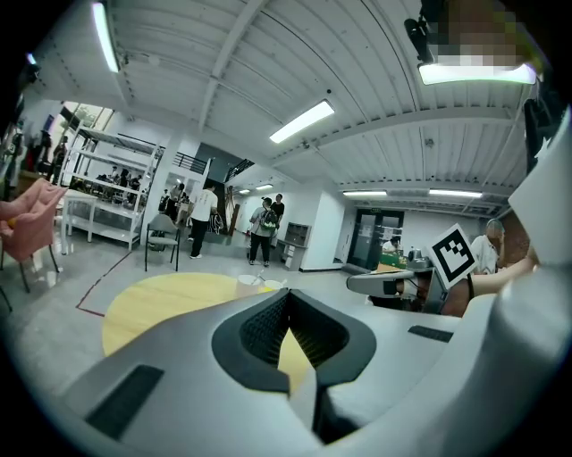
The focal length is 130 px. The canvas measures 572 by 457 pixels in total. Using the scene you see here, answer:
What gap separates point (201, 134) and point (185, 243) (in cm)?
265.8

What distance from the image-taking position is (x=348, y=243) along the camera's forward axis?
17.187ft

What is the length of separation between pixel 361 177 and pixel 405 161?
1359 millimetres

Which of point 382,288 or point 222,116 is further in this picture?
point 222,116

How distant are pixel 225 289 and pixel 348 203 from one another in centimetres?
553.2

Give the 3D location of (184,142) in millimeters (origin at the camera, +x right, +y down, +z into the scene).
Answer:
(-6201, -5105, 6178)

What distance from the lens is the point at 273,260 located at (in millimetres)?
4195

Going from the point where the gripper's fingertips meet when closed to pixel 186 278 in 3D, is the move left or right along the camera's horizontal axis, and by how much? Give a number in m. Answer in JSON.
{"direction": "left", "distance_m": 0.451}

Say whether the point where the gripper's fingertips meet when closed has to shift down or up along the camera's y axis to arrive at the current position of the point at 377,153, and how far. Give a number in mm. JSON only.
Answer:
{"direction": "up", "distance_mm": 1570}

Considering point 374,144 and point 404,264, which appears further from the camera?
point 374,144

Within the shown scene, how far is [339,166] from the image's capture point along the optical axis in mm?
3272

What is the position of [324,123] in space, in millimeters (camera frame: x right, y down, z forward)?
(657, -1820, 1992)

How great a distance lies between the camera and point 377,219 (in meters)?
4.841

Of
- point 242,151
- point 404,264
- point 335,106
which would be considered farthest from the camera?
point 242,151

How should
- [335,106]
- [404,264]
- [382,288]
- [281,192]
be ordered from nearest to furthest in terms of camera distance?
[382,288] → [404,264] → [335,106] → [281,192]

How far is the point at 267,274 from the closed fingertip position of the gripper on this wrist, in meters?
3.059

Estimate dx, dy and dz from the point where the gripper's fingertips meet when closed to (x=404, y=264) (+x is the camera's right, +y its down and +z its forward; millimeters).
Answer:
(1465, 426, 1247)

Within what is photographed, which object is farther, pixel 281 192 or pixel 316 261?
pixel 281 192

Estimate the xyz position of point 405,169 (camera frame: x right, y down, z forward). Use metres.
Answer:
(2.682, -1.317, 2.358)

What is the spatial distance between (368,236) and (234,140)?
5701 millimetres

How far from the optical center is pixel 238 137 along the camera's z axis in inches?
116.94

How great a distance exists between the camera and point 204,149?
22.898 feet

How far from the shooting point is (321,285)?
303.6 cm

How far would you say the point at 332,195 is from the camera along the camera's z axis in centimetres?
422.9

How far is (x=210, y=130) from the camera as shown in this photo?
8.606 feet

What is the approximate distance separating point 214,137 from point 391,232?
6461mm

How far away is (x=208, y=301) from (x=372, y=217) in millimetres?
5951
